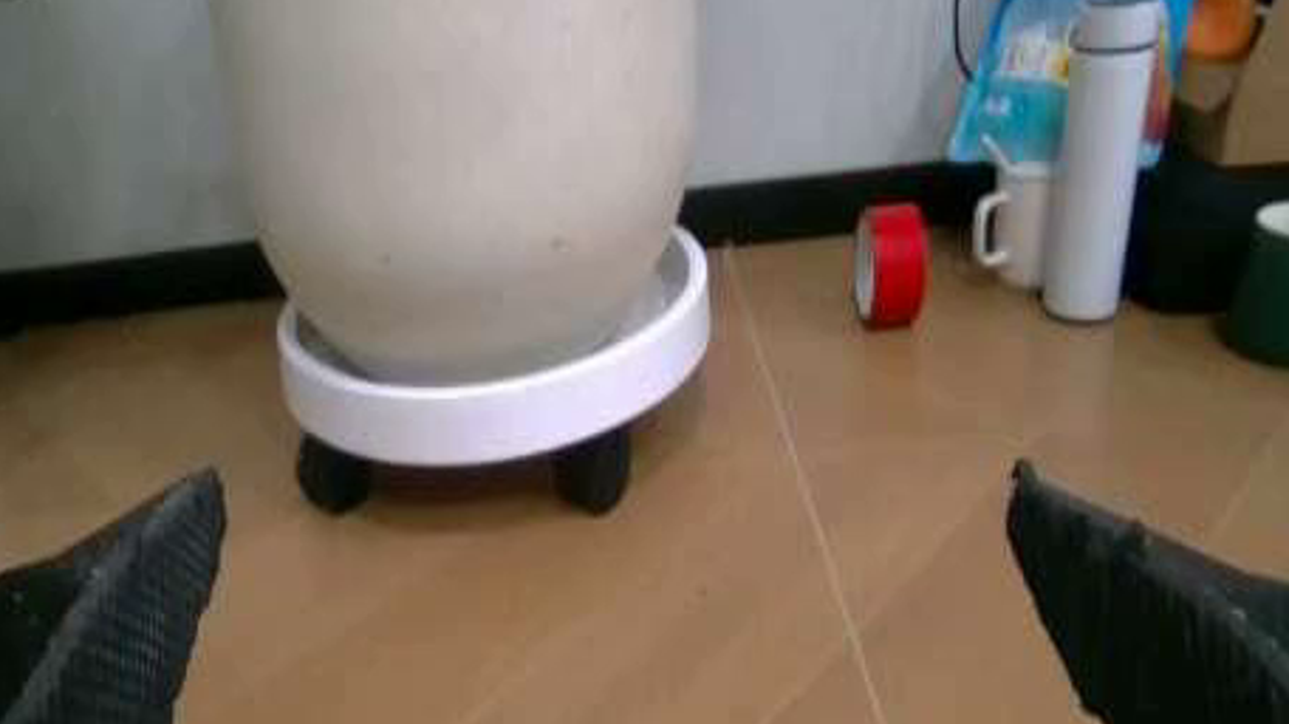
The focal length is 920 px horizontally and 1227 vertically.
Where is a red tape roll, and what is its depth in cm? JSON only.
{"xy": [891, 264], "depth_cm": 90.3}
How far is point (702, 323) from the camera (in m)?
0.77
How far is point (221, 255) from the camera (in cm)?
122.6
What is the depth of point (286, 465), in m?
0.89
